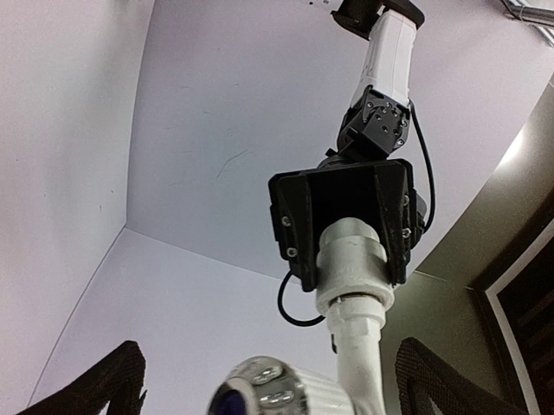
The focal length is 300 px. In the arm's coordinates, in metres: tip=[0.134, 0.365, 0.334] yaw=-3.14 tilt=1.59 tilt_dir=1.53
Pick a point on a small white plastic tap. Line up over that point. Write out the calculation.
Small white plastic tap: at (359, 347)
Going straight down, the gripper lands at: (277, 357)
Gap right in the picture ≈ 0.003 m
Gap up in the picture ≈ -0.008 m (measured parallel to the ground, though from here the point appears above the landing spot)
Picture right, in the arm's axes = (cos(yaw), sin(yaw)) = (cos(-3.14), sin(-3.14)) = (-1.000, -0.002)
Picture up, in the arm's axes = (-sin(yaw), cos(yaw)) = (0.002, -1.000)
Move = gap right × picture right + gap up × picture up = 0.003 × (-1.000, -0.002) + (-0.008) × (0.002, -1.000) = (-0.003, 0.008) m
Target = tip + move = (0.134, 0.365) + (-0.003, 0.008) = (0.131, 0.373) m
Length of the move = √((-0.003)² + 0.008²) = 0.009 m
Already lined up (within 0.02 m)? 0.009 < 0.02, so yes
